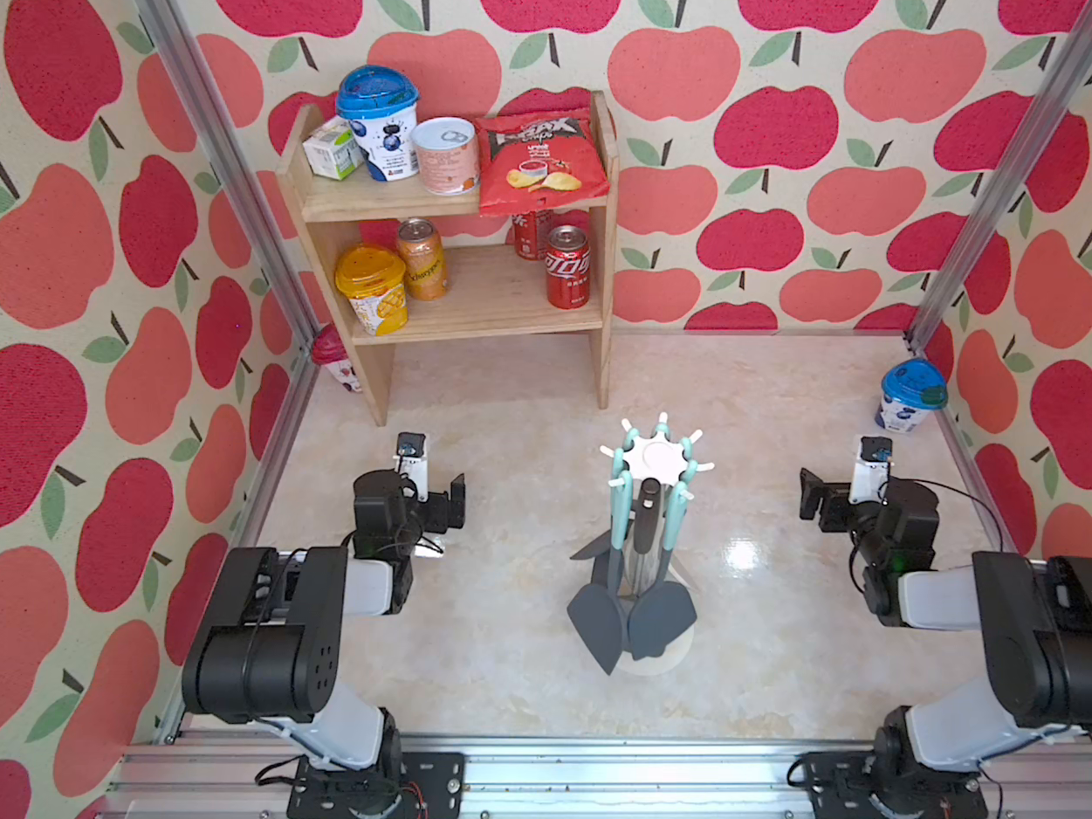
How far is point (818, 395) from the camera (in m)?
1.14
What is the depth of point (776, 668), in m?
0.85
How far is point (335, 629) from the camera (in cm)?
50.9
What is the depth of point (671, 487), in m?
0.56
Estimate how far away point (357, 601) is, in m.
0.62
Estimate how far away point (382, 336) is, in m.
0.94
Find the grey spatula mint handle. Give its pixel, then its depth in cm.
(669, 612), 77.4 cm
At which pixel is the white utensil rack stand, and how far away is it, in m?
(651, 486), 0.546 m
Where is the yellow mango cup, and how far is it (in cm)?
(378, 301), 88.0 cm
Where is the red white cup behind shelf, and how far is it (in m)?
(328, 350), 1.070 m
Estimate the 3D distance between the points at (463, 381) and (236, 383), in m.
0.37
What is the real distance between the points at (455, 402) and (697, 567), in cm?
49.8
